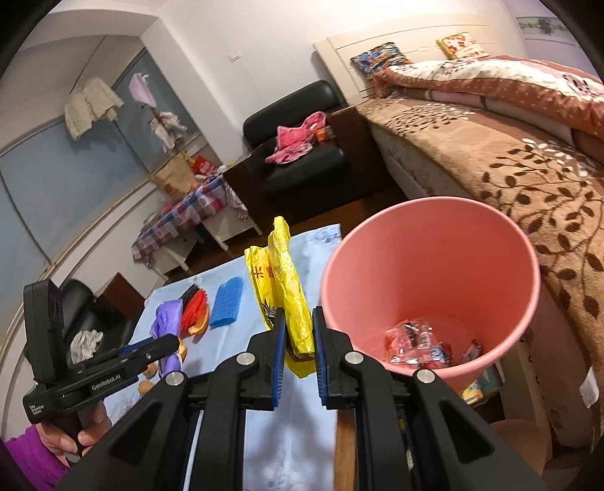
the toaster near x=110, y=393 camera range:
not found
can see the wrapper:
yes
